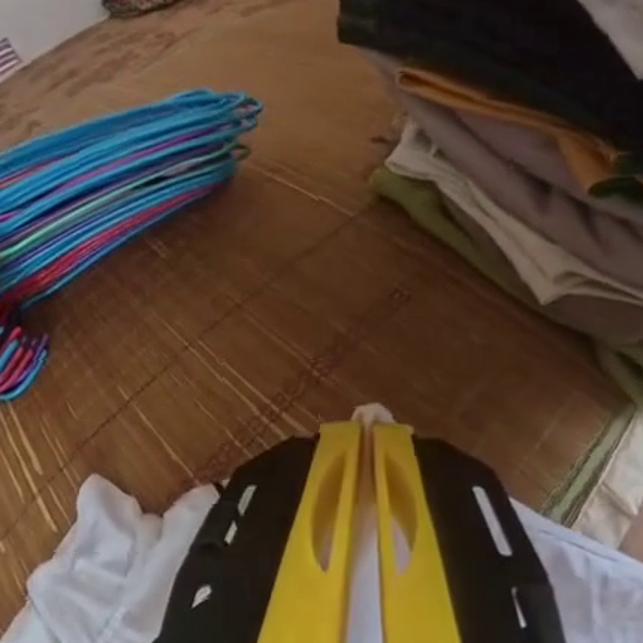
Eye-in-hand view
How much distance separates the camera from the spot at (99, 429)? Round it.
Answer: About 28 cm
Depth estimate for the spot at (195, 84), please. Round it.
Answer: About 64 cm
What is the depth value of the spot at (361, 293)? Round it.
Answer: About 32 cm
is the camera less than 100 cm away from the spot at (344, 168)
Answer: Yes
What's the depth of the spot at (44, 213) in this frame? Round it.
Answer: About 30 cm
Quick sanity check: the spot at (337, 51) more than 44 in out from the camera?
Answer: No
